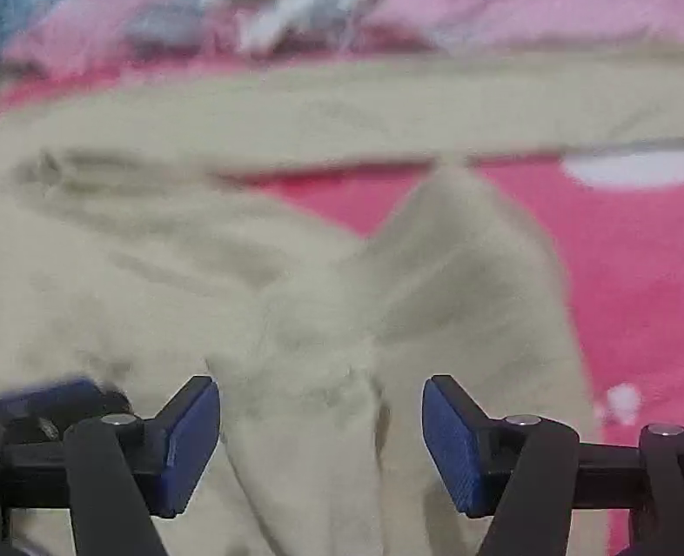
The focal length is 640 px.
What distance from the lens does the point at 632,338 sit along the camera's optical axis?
0.236 meters

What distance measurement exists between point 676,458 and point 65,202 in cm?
45.4

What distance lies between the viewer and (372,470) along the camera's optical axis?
21.3 cm

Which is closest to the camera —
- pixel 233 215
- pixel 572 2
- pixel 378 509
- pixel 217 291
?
pixel 378 509

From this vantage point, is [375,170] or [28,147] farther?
[28,147]

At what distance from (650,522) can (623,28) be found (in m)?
0.519

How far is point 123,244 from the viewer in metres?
0.392

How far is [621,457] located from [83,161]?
47.4cm

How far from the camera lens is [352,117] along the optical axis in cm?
50.1

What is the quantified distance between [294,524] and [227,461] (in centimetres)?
4.1

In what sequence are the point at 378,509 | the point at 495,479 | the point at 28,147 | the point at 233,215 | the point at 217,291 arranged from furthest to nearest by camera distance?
the point at 28,147
the point at 233,215
the point at 217,291
the point at 378,509
the point at 495,479

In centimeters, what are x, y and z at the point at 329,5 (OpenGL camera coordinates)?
(-1.3, 29.9, -67.3)

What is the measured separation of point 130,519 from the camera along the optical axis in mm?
70

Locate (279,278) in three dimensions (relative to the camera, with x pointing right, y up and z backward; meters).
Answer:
(-0.031, -0.001, -0.323)

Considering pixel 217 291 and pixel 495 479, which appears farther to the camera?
pixel 217 291

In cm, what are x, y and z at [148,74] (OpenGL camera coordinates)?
(-25.4, 26.5, -79.6)

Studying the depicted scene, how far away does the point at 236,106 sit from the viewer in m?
0.581

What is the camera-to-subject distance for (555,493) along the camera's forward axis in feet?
0.251

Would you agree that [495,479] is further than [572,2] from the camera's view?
No

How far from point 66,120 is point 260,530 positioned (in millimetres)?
605

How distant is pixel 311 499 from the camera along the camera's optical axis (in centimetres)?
20.9

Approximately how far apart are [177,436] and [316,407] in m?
0.148

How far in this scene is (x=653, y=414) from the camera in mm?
201
